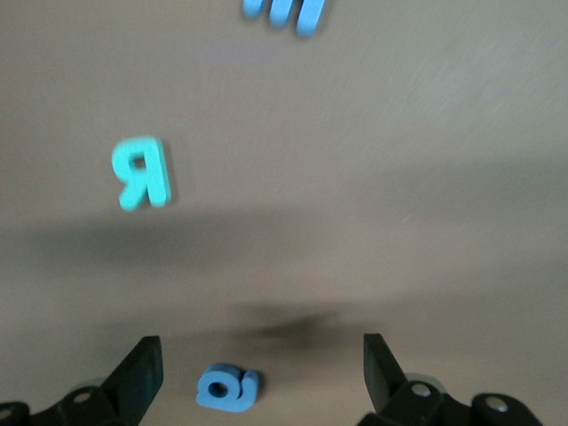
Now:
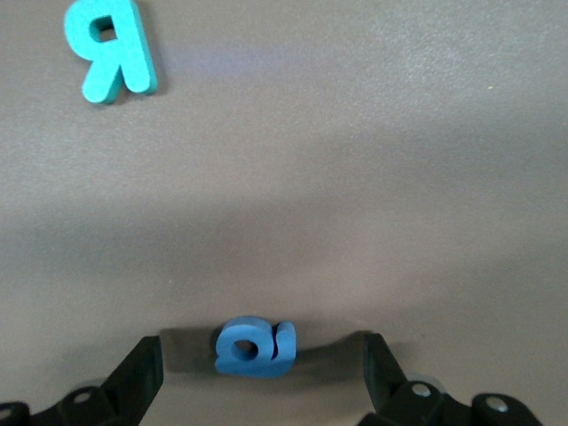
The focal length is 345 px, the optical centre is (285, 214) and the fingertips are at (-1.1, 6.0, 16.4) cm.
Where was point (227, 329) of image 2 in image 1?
[206, 373]
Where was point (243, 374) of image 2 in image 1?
[216, 407]
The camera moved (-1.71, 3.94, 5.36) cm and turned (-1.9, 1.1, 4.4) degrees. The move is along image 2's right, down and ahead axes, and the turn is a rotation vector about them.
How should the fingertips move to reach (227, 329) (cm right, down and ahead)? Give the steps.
Match in image 1: (206, 373)
Lens distortion: small
With the camera's turn undone = (206, 373) rotated by (1.9, -1.1, -4.4) degrees = (212, 366)
Shift in y = 366 - 329 = 37 px
Pixels from centre = 366 - 214 = 152 px
Depth = (focal length × move down - pixels from centre × move ahead) / shift = (345 × 3.94 - 152 × 5.36) / 37 = (1359.3 - 814.72) / 37 = 544.58 / 37 = 14.7 cm
Right of the camera = (x - centre x) × depth / focal length = (227 - 285) × 14.7 / 345 = -2.5 cm
Down from the camera = (y - centre y) × depth / focal length = (329 - 214) × 14.7 / 345 = 4.9 cm
From the fingertips = (right, down, depth) - fingertips = (-2.5, 4.9, 14.7) - (-1.1, 6.0, 16.4) = (-1.4, -1.1, -1.7) cm
Between the fingers? maybe
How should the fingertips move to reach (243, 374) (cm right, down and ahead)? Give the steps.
Match in image 1: (216, 407)
Lens distortion: small, but the parallax is too slight for a reliable depth
Estimated depth ≈ 14.4 cm
Right of the camera = (x - centre x) × depth / focal length = (243 - 285) × 14.4 / 345 = -1.8 cm
Down from the camera = (y - centre y) × depth / focal length = (374 - 214) × 14.4 / 345 = 6.7 cm
From the fingertips = (right, down, depth) - fingertips = (-1.8, 6.7, 14.4) - (-1.1, 6.0, 16.4) = (-0.7, 0.7, -2.0) cm
Between the fingers? yes
